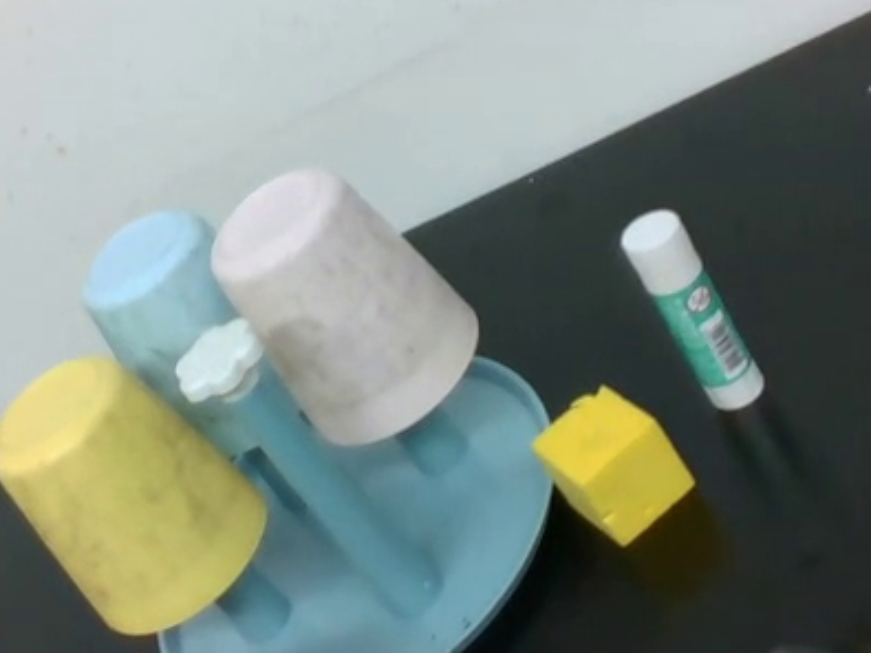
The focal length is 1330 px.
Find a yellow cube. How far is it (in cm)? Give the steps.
Position in the image: (605, 448)
Edge pixels: (567, 411), (659, 515)
Size in the image = √((659 − 567)² + (515 − 411)²) = 139 px
True size ≈ 4.1 cm
Distance = focal length × true size ÷ size in the image = 1330 × 4.1 ÷ 139 = 39.2 cm
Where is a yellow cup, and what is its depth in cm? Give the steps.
Position in the image: (151, 519)
Edge pixels: (40, 380), (215, 598)
Size in the image = √((215 − 40)² + (598 − 380)²) = 280 px
True size ≈ 8.2 cm
Distance = focal length × true size ÷ size in the image = 1330 × 8.2 ÷ 280 = 38.9 cm
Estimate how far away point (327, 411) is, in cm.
41.8
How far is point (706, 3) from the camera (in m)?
0.52
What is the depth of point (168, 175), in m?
0.59
